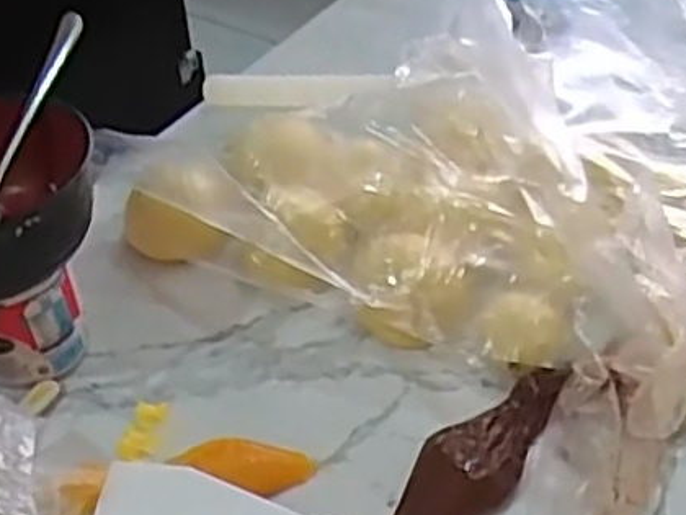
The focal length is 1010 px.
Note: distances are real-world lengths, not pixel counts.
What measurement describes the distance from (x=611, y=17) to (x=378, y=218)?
284 millimetres

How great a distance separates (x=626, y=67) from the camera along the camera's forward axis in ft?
2.548

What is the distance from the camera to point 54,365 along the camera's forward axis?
0.628 meters

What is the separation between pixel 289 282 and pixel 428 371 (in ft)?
0.341

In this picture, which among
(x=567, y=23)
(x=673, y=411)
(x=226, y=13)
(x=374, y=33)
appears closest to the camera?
(x=673, y=411)

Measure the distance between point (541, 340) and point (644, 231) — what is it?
0.329ft

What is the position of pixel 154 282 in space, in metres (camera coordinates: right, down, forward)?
(-0.130, 0.017, 0.692)

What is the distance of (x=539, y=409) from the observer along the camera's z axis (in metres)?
0.587

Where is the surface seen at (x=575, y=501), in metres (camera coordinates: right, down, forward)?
(0.124, 0.130, 0.542)

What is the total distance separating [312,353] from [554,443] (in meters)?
0.161

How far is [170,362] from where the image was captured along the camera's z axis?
646mm

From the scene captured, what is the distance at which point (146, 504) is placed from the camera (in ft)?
1.776

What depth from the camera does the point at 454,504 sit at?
1.797 feet

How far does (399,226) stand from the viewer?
2.123ft

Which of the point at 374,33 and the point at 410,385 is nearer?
the point at 410,385

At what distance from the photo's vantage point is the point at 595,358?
567mm

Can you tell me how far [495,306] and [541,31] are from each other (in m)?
0.243

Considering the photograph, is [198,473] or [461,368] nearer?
[198,473]

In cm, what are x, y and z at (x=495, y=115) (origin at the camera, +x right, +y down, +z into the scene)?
(9.1, -8.4, 59.8)

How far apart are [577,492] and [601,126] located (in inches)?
11.75

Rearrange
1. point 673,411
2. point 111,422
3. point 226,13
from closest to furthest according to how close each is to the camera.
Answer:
point 673,411 → point 111,422 → point 226,13

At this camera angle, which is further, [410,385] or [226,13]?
[226,13]

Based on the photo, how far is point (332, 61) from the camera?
940mm
